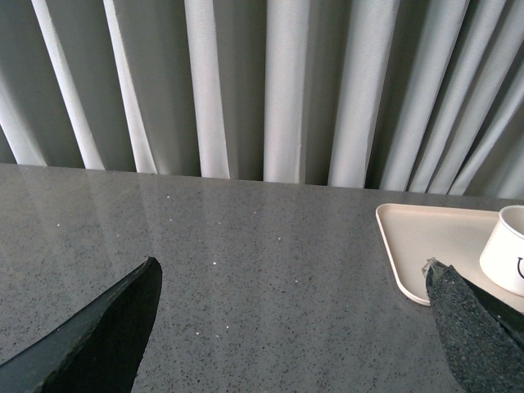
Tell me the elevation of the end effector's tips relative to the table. 9.6 in
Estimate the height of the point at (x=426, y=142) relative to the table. 4.1 in
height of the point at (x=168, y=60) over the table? 8.9 in
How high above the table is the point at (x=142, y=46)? 9.9 in
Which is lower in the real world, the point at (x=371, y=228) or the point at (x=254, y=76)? the point at (x=371, y=228)
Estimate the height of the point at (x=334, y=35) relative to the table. 10.7 in
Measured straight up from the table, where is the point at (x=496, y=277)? 0.8 in
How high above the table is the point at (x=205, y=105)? 6.2 in
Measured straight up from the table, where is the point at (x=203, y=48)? 9.9 in
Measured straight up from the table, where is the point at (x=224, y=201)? 0.0 in
